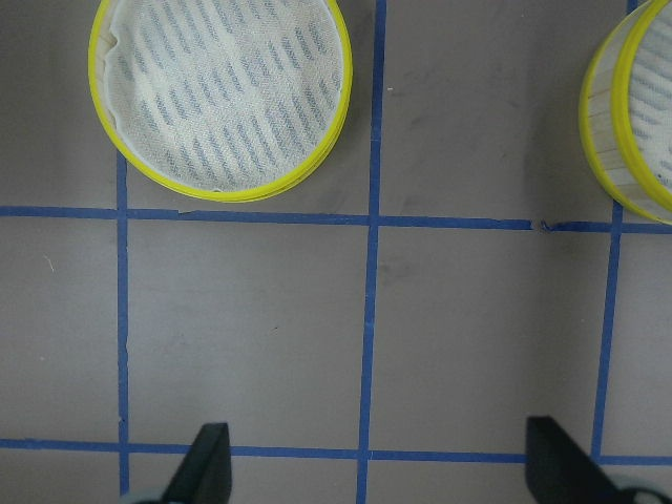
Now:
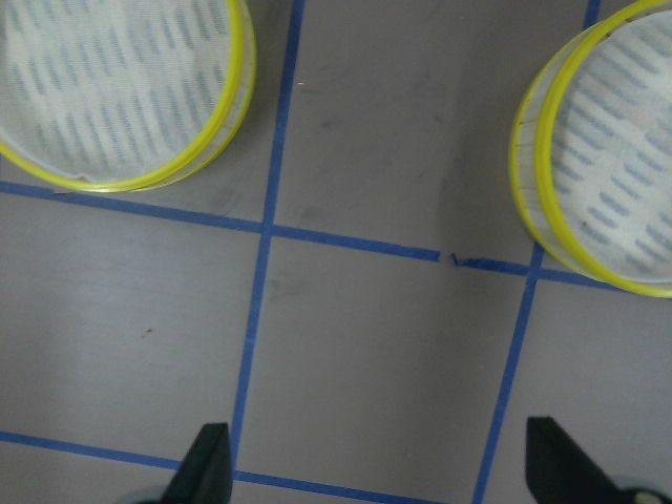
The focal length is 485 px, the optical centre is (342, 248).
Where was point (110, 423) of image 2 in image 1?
[246, 421]
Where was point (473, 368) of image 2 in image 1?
[574, 323]
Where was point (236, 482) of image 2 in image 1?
[371, 461]
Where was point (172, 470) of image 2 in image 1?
[308, 458]
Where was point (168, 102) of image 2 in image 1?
[283, 117]
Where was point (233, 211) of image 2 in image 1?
[341, 209]
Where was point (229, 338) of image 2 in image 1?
[348, 325]
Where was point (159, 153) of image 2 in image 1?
[278, 163]
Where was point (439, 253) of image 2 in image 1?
[530, 222]
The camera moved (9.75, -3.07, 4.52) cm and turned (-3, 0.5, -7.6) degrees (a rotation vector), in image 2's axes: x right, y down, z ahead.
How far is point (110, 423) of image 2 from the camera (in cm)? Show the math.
In image 1: (246, 421)
Lens distortion: small
With the camera's turn undone = (246, 421) rotated by (3, -0.5, 7.6) degrees = (223, 379)
Parallax in x = 223 - 110 = 113 px
Pixels from centre = 223 - 342 = -119 px
Depth = (focal length * move right - pixels from centre * move ahead) / parallax = (485 * 9.75 - (-119) * 4.52) / 113 = (4728.75 - (-537.88)) / 113 = 5266.63 / 113 = 46.6 cm
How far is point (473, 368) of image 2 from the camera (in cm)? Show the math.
In image 1: (574, 323)
Lens distortion: small
With the camera's turn undone = (574, 323) rotated by (3, -0.5, 7.6) degrees = (557, 326)
Parallax in x = 557 - 473 = 84 px
Pixels from centre = 557 - 342 = 215 px
Depth = (focal length * move right - pixels from centre * move ahead) / parallax = (485 * 9.75 - 215 * 4.52) / 84 = (4728.75 - 971.8) / 84 = 3756.95 / 84 = 44.7 cm
